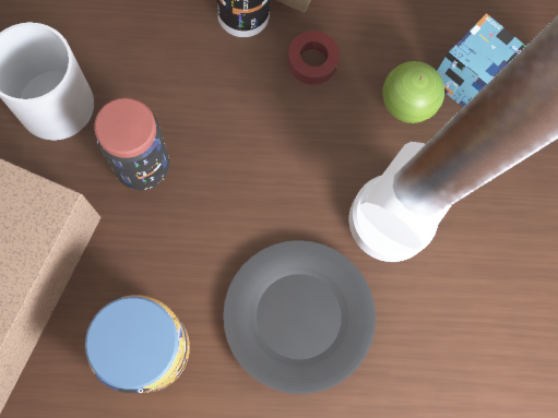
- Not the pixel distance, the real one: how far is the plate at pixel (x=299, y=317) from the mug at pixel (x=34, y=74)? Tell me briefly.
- Straight line: 0.406 meters.
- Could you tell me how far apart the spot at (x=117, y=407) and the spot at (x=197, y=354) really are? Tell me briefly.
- Around 0.097 meters, point to point.
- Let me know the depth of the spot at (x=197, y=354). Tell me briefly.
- I'd say 0.726 meters.
